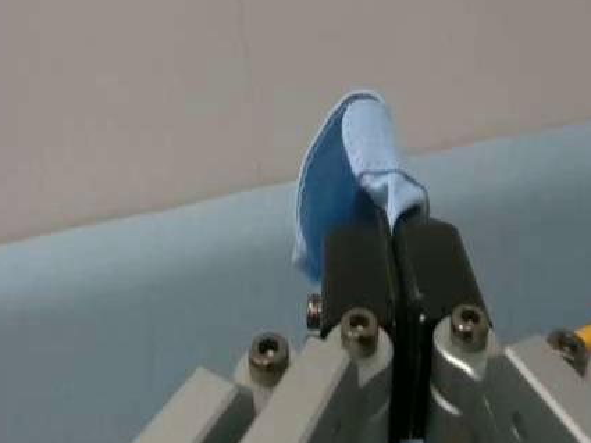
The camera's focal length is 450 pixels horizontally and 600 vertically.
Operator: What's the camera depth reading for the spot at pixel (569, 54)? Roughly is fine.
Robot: 0.60 m.
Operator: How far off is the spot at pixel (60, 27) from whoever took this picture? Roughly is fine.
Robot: 0.55 m.
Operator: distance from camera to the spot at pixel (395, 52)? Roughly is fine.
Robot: 0.59 m.
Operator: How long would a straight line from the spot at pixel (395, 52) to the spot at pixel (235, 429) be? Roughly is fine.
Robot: 0.56 m.
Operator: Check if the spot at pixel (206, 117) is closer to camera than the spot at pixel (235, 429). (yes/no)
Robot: No.
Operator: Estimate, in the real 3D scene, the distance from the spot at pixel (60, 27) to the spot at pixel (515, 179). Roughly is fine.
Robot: 0.58 m.
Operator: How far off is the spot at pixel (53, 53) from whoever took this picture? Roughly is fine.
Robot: 0.56 m.
